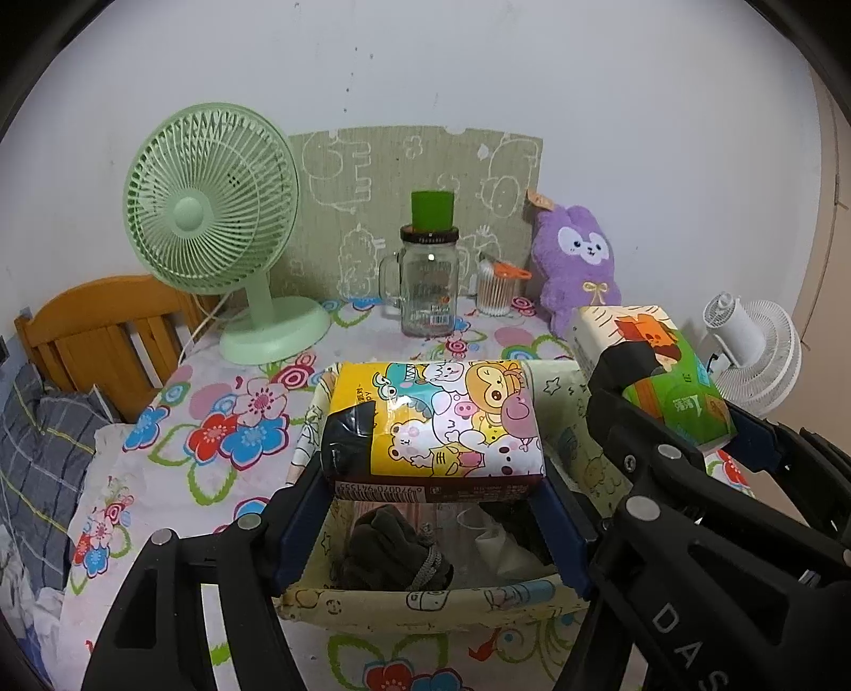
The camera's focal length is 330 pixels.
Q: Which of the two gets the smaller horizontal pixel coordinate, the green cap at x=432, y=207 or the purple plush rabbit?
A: the green cap
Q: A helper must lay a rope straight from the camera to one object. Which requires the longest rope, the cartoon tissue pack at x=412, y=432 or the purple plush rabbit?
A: the purple plush rabbit
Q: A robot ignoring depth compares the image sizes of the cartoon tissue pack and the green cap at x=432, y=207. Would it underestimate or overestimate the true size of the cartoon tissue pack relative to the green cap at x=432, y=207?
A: overestimate
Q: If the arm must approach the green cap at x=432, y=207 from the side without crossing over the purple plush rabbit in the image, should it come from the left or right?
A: left
